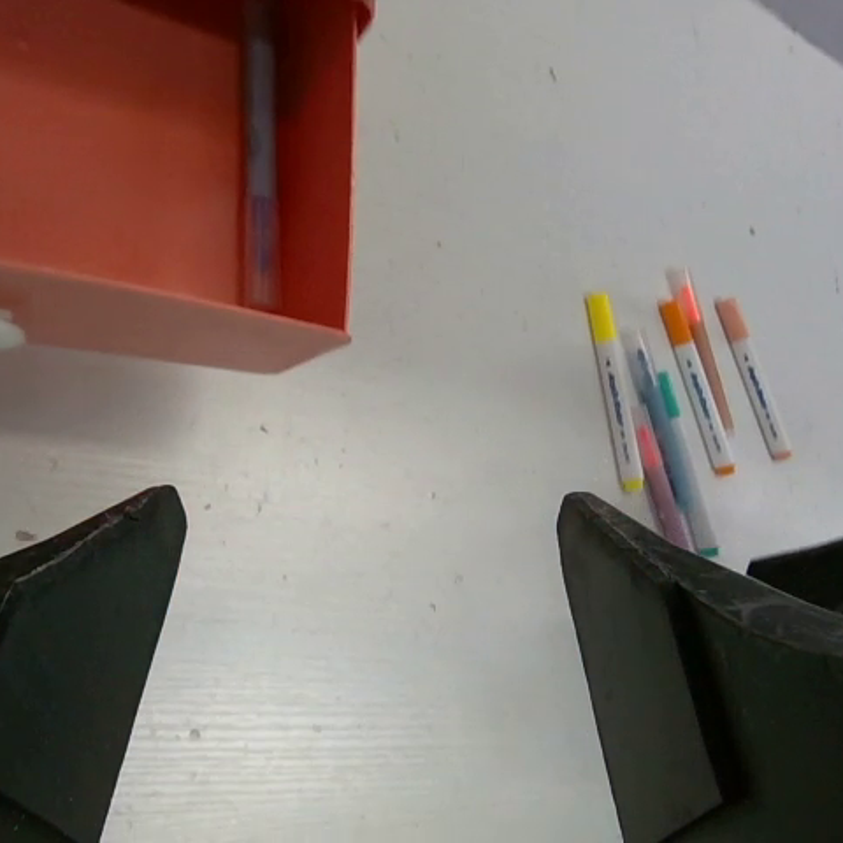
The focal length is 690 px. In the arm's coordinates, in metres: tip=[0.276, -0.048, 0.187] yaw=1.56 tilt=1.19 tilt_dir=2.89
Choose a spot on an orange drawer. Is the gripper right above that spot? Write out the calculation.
Orange drawer: at (44, 150)
Spot straight below the gripper: (183, 549)
Error right in the picture ≈ -0.071 m
Error up in the picture ≈ 0.117 m
Picture right, in the arm's axes = (cos(yaw), sin(yaw)) = (cos(1.56), sin(1.56)) = (0.011, 1.000)
Picture up, in the arm's axes = (-sin(yaw), cos(yaw)) = (-1.000, 0.011)
Move = error right · picture right + error up · picture up = -0.071 · (0.011, 1.000) + 0.117 · (-1.000, 0.011) = (-0.118, -0.070) m
Goal = tip + move = (0.276, -0.048) + (-0.118, -0.070) = (0.158, -0.118) m
Distance to move = √((-0.118)² + (-0.070)²) = 0.137 m
Lined up (within 0.02 m)? 0.137 ≥ 0.02, so no
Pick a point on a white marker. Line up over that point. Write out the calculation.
White marker: at (727, 308)
Spot straight below the gripper: (183, 549)
Error right in the picture ≈ 0.360 m
Error up in the picture ≈ 0.179 m
Picture right, in the arm's axes = (cos(yaw), sin(yaw)) = (cos(1.56), sin(1.56)) = (0.011, 1.000)
Picture up, in the arm's axes = (-sin(yaw), cos(yaw)) = (-1.000, 0.011)
Move = error right · picture right + error up · picture up = 0.360 · (0.011, 1.000) + 0.179 · (-1.000, 0.011) = (-0.175, 0.362) m
Goal = tip + move = (0.276, -0.048) + (-0.175, 0.362) = (0.101, 0.314) m
Distance to move = √((-0.175)² + 0.362²) = 0.402 m
Lined up before moving (within 0.02 m)? 0.402 ≥ 0.02, so no
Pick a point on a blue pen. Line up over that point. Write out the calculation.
Blue pen: at (654, 387)
Spot straight below the gripper: (183, 549)
Error right in the picture ≈ 0.279 m
Error up in the picture ≈ 0.109 m
Picture right, in the arm's axes = (cos(yaw), sin(yaw)) = (cos(1.56), sin(1.56)) = (0.011, 1.000)
Picture up, in the arm's axes = (-sin(yaw), cos(yaw)) = (-1.000, 0.011)
Move = error right · picture right + error up · picture up = 0.279 · (0.011, 1.000) + 0.109 · (-1.000, 0.011) = (-0.106, 0.280) m
Goal = tip + move = (0.276, -0.048) + (-0.106, 0.280) = (0.170, 0.232) m
Distance to move = √((-0.106)² + 0.280²) = 0.299 m
Lined up before moving (within 0.02 m)? 0.299 ≥ 0.02, so no
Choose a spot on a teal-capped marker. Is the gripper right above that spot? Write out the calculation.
Teal-capped marker: at (670, 434)
Spot straight below the gripper: (183, 549)
Error right in the picture ≈ 0.292 m
Error up in the picture ≈ 0.080 m
Picture right, in the arm's axes = (cos(yaw), sin(yaw)) = (cos(1.56), sin(1.56)) = (0.011, 1.000)
Picture up, in the arm's axes = (-sin(yaw), cos(yaw)) = (-1.000, 0.011)
Move = error right · picture right + error up · picture up = 0.292 · (0.011, 1.000) + 0.080 · (-1.000, 0.011) = (-0.077, 0.293) m
Goal = tip + move = (0.276, -0.048) + (-0.077, 0.293) = (0.199, 0.245) m
Distance to move = √((-0.077)² + 0.293²) = 0.303 m
Lined up (within 0.02 m)? 0.303 ≥ 0.02, so no
